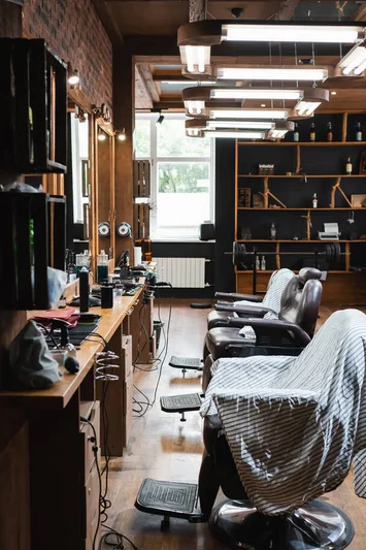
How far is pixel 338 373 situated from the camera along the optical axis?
7.70 feet

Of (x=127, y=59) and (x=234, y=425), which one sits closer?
(x=234, y=425)

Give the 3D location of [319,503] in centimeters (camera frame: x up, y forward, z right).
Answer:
(-111, 302, 66)

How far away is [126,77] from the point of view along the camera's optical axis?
6.42m

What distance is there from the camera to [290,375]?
2.89 meters

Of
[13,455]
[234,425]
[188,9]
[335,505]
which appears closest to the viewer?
[13,455]

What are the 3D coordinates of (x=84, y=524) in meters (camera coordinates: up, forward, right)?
(-0.90, 2.23, -0.36)

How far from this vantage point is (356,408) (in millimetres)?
2354

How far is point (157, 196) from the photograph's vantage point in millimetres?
10580

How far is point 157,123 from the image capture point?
403 inches

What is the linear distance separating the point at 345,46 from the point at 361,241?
4101mm

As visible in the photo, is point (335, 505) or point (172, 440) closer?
point (335, 505)

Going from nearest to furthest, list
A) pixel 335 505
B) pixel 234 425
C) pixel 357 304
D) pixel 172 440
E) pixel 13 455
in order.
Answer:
pixel 13 455 → pixel 234 425 → pixel 335 505 → pixel 172 440 → pixel 357 304

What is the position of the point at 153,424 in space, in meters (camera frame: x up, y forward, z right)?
(-1.02, 4.23, -0.20)

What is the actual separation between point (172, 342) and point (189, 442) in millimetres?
3063

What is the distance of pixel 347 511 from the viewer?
3.01 m

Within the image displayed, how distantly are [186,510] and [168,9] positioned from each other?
4.42 meters

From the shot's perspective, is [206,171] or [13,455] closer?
[13,455]

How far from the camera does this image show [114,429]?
363cm

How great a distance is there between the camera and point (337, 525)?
9.24ft

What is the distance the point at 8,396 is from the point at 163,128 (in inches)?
360

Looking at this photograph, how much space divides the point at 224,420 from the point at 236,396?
10 centimetres

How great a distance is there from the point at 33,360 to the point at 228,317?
3.30 meters
